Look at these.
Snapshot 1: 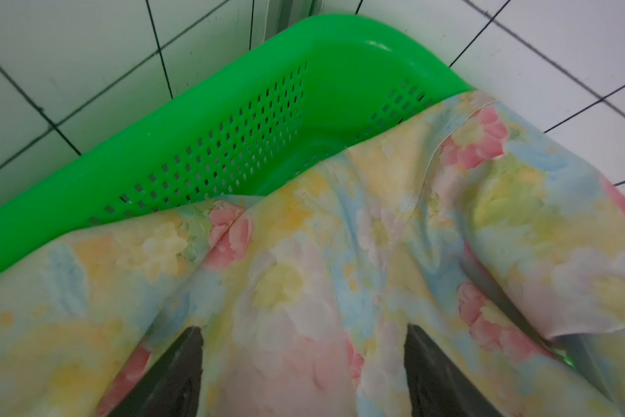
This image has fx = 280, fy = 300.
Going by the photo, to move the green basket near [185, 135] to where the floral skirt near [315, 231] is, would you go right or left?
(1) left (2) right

2

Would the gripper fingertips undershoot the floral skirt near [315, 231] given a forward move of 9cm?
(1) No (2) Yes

1

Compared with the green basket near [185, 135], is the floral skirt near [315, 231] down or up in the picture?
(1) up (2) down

2

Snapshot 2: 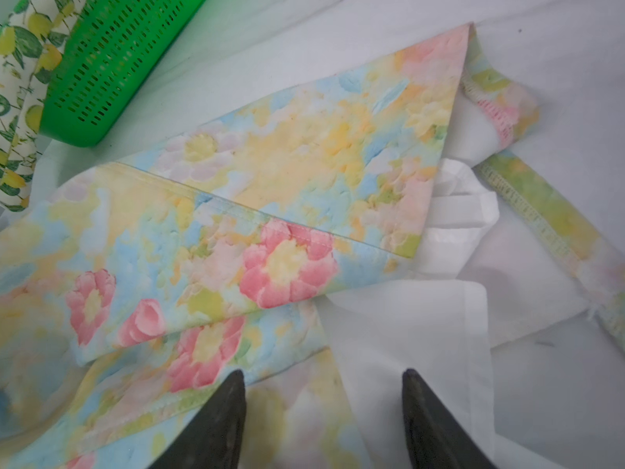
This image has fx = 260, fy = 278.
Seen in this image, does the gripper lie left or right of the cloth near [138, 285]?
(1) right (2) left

1

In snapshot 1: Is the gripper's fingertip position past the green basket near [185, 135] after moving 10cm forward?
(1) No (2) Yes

2

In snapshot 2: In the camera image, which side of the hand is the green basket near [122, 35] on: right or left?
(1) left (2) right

1

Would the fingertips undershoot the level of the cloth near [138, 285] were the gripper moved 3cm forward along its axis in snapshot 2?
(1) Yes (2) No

1

